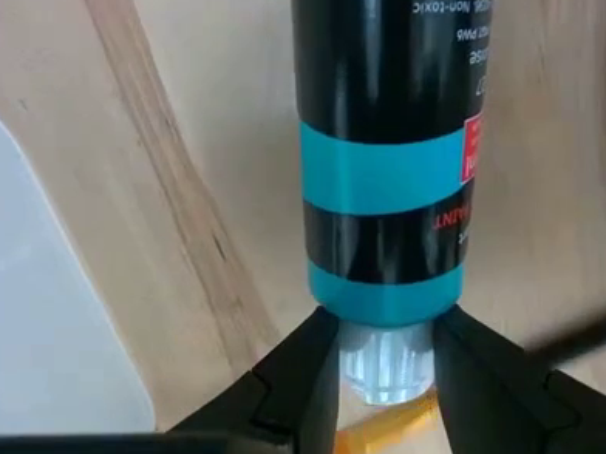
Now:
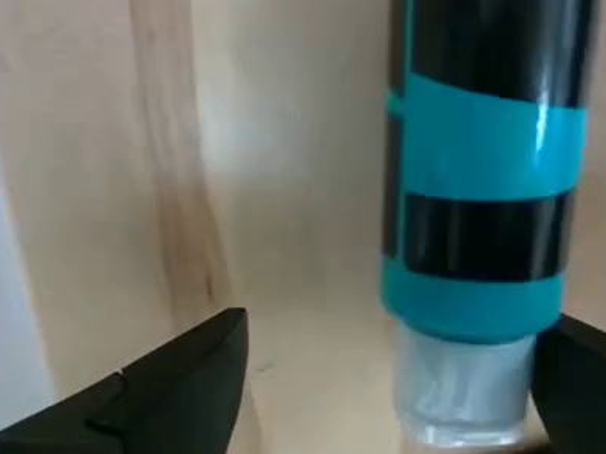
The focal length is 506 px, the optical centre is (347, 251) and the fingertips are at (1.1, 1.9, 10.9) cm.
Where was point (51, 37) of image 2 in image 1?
[44, 66]
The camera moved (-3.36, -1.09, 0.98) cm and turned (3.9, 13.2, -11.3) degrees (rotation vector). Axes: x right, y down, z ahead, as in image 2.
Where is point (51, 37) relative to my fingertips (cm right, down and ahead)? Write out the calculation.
In image 1: (44, 66)
Lens distortion: small
Without the rotation = (44, 66) rotated by (-3.9, -13.2, 11.3) degrees = (-80, -1)
Parallax in x = -80 - 51 = -131 px
Pixels from centre = -80 - 347 = -427 px
Depth = (focal length * move right - pixels from centre * move ahead) / parallax = (506 * (-3.36) - (-427) * 0.98) / (-131) = (-1700.16 - (-418.46)) / (-131) = -1281.7 / (-131) = 9.8 cm
Right of the camera = (x - centre x) * depth / focal length = (51 - 347) * 9.8 / 506 = -5.7 cm
Down from the camera = (y - centre y) * depth / focal length = (37 - 251) * 9.8 / 506 = -4.1 cm
Offset = (right, down, depth) - fingertips = (-5.7, -4.1, 9.8) - (1.1, 1.9, 10.9) = (-6.8, -6.0, -1.1) cm
Between the fingers? no
